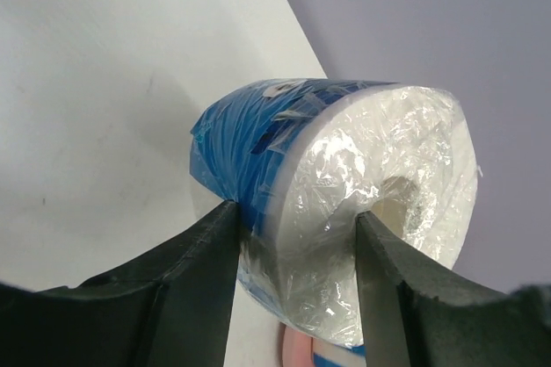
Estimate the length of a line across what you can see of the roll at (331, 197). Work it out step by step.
Real size ≈ 9.5 cm
Edge pixels: (325, 339), (337, 81)
Size in the image = sqrt((337 - 325)^2 + (339 - 81)^2) = 258 px
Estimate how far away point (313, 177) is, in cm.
12.0
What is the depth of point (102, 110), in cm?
27.5
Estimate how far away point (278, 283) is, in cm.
12.2
